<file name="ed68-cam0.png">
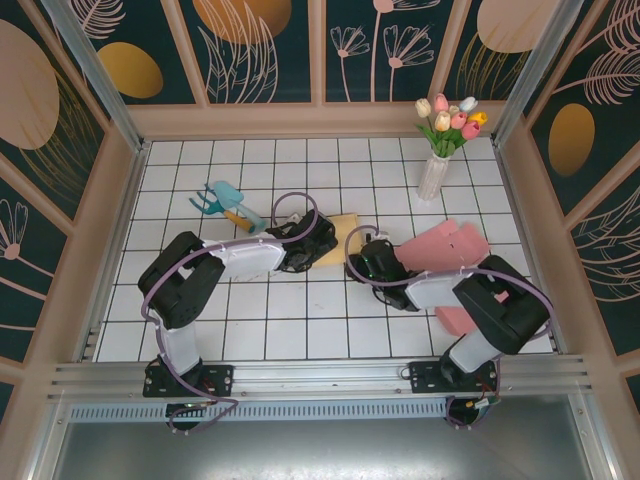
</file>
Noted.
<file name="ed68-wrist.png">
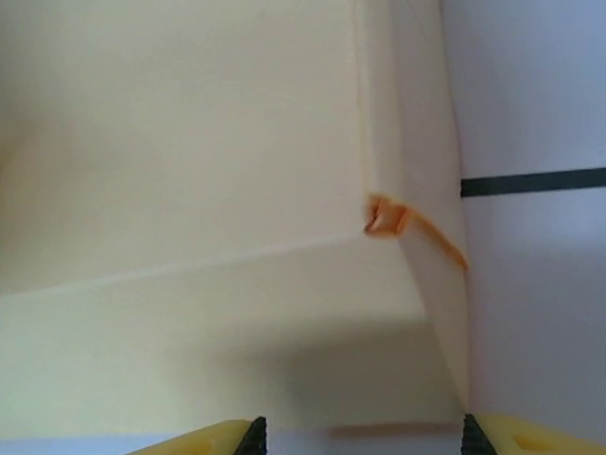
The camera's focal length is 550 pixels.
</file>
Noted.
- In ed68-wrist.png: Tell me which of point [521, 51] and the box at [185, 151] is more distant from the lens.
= point [521, 51]
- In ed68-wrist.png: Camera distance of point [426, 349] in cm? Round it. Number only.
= 8
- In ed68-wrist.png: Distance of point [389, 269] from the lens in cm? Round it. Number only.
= 7
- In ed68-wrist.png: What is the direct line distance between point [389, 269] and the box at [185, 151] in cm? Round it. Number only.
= 4
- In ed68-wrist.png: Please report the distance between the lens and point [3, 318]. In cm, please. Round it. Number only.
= 11
